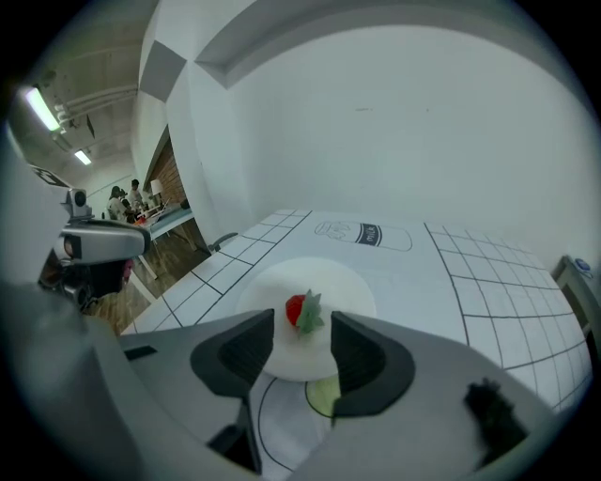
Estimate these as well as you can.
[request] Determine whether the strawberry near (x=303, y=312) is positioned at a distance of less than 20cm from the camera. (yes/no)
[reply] yes
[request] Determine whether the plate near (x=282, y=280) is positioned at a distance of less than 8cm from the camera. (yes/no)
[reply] no
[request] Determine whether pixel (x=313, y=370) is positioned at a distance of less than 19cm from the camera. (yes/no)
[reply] yes
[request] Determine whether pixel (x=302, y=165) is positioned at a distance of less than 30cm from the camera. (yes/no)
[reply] no
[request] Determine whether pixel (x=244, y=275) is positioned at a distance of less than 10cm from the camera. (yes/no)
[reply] no
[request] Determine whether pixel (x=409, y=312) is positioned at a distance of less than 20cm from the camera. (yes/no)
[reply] yes
